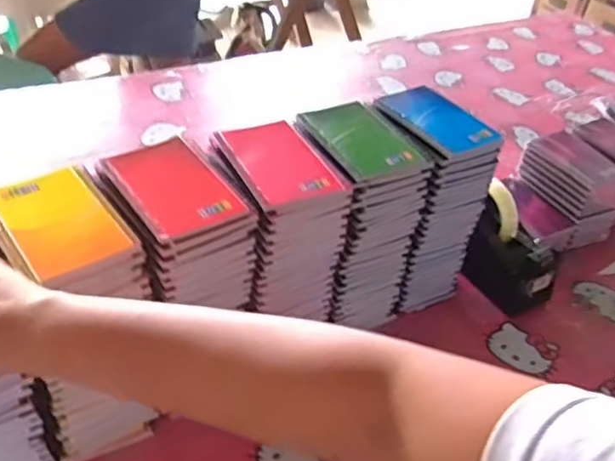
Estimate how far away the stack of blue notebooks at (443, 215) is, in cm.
76.5
